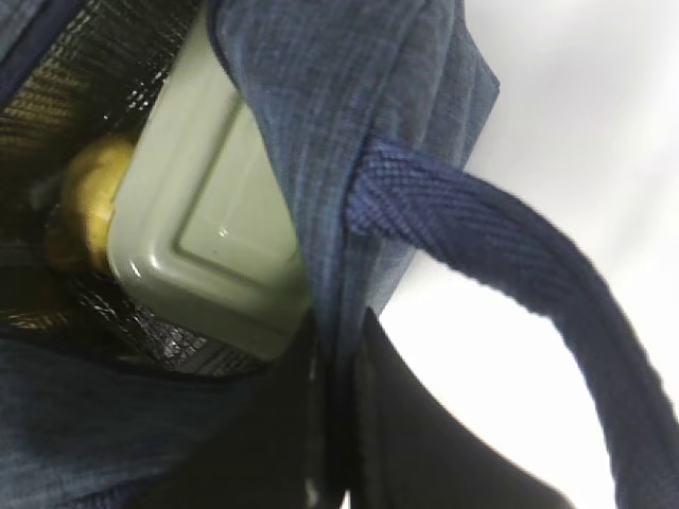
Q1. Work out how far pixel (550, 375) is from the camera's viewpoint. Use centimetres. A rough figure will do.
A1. 27 cm.

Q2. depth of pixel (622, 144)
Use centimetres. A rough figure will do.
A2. 26 cm.

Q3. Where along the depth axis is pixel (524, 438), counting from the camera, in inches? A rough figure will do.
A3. 11 in.

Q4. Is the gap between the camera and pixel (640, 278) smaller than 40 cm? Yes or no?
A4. Yes.

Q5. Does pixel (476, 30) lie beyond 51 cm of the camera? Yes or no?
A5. No.

